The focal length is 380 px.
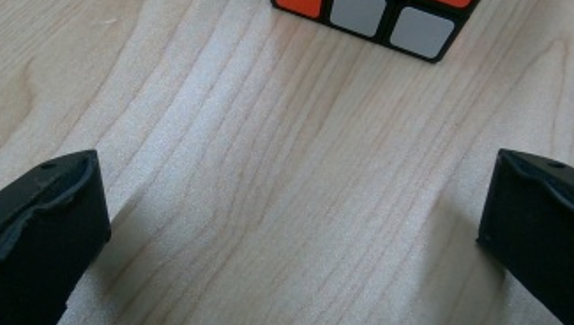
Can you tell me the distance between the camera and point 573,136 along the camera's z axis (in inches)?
4.40

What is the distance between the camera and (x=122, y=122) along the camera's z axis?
0.348ft

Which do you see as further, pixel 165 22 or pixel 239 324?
pixel 165 22

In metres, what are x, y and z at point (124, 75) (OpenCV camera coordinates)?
(-0.048, -0.026, 0.112)

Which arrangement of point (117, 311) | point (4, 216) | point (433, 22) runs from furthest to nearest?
point (433, 22), point (117, 311), point (4, 216)

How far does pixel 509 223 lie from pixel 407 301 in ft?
0.094

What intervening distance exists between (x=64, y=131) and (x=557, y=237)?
0.117 meters

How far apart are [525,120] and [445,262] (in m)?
0.050

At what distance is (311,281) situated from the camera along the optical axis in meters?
0.092

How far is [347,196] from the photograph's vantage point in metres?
0.101

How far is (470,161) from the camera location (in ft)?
0.351

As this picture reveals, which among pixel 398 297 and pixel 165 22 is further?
pixel 165 22

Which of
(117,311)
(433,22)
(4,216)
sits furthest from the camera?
(433,22)

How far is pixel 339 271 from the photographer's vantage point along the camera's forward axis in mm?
93

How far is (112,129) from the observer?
0.344ft

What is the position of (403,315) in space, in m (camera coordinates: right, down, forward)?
(0.027, 0.036, 0.090)

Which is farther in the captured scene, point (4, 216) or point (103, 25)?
point (103, 25)

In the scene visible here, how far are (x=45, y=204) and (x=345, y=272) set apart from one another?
0.066 m

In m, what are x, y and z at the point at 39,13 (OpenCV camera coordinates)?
(-0.079, -0.048, 0.119)

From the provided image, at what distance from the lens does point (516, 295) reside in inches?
3.67

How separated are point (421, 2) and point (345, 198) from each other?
5.5 cm

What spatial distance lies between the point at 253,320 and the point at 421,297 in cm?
4.0

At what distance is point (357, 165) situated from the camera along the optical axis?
0.105 m
